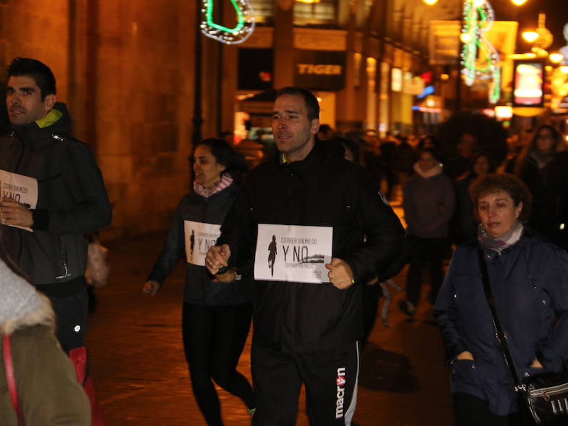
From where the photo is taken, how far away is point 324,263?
405 cm

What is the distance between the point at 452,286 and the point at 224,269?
1121mm

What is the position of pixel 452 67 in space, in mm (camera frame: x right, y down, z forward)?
(10310, -8878, 56059)

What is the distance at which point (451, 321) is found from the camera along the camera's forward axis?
438 centimetres

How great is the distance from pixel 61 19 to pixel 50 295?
32.3ft

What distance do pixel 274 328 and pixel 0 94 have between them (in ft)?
16.2

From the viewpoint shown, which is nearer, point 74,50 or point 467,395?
point 467,395

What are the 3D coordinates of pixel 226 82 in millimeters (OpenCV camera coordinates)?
(-1301, -2945, 20568)

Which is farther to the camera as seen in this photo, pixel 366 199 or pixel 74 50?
pixel 74 50

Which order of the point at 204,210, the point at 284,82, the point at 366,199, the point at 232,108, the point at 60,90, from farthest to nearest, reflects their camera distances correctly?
the point at 284,82 → the point at 232,108 → the point at 60,90 → the point at 204,210 → the point at 366,199

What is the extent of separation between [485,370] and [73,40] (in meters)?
10.9

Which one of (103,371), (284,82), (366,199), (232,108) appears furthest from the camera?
(284,82)

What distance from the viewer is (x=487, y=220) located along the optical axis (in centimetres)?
437

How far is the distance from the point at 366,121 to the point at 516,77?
1691cm

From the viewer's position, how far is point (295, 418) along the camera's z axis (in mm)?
4184

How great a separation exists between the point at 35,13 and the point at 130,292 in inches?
168

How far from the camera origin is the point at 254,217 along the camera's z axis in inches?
169

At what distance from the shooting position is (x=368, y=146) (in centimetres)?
1320

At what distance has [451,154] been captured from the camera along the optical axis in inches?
701

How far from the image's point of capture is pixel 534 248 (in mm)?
4268

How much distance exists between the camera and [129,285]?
1144 cm

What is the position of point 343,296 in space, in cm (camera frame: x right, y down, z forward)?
(26, 37, 409)

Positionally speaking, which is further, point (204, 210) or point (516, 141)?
point (516, 141)
